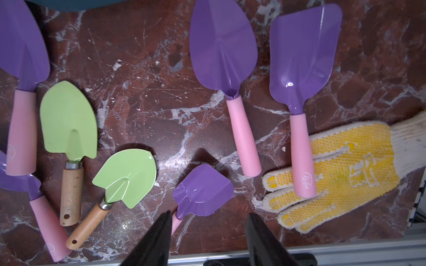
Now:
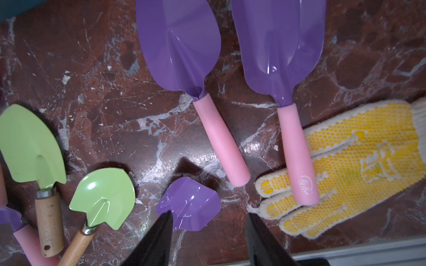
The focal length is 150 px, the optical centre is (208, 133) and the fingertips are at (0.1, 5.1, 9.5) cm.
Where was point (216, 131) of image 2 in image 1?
[241, 127]
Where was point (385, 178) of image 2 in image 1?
[367, 184]
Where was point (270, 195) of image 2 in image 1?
[274, 189]
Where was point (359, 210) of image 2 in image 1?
[344, 210]
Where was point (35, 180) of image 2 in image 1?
[65, 152]
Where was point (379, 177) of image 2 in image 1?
[362, 183]
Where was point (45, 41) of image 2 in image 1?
[107, 32]
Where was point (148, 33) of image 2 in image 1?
[200, 39]
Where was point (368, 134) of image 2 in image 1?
[357, 146]
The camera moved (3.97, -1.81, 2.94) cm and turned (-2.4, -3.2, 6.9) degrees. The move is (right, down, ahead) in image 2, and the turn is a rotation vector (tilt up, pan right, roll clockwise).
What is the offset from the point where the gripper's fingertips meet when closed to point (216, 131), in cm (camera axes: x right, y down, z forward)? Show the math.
Same point in image 1: (241, 127)
Lens distortion: small
With the camera's turn undone = (241, 127) rotated by (2.4, 3.2, -6.9) degrees = (249, 116)
Shift in x = 249 - 216 = 33 px
Pixels from centre = 249 - 208 = 41 px
Depth = (focal length * move right - pixels from centre * move ahead) / shift = (150 * 3.97 - 41 * 2.94) / 33 = (595.5 - 120.54) / 33 = 474.96 / 33 = 14.4 cm
Right of the camera = (x - centre x) * depth / focal length = (216 - 208) * 14.4 / 150 = 0.8 cm
Down from the camera = (y - centre y) * depth / focal length = (131 - 133) * 14.4 / 150 = -0.2 cm
Offset = (right, down, depth) - fingertips = (0.8, -0.2, 14.4) - (0.1, 5.1, 9.5) = (0.7, -5.3, 4.9) cm
Is that point where the fingertips would close? no
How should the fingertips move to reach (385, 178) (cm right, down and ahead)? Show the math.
Same point in image 1: (367, 184)
Lens distortion: small
With the camera's turn undone = (367, 184) rotated by (2.4, 3.2, -6.9) degrees = (389, 159)
Shift in y = 159 - 178 = -19 px
Pixels from centre = 159 - 133 = 26 px
Depth = (focal length * move down - pixels from centre * move ahead) / shift = (150 * (-1.81) - 26 * 2.94) / (-19) = (-271.5 - 76.44) / (-19) = -347.94 / (-19) = 18.3 cm
Right of the camera ~ 21.7 cm
Down from the camera ~ 5.1 cm
Offset = (right, down, depth) - fingertips = (21.7, 5.1, 18.3) - (0.1, 5.1, 9.5) = (21.6, 0.0, 8.8) cm
Is that point where the fingertips would close? no
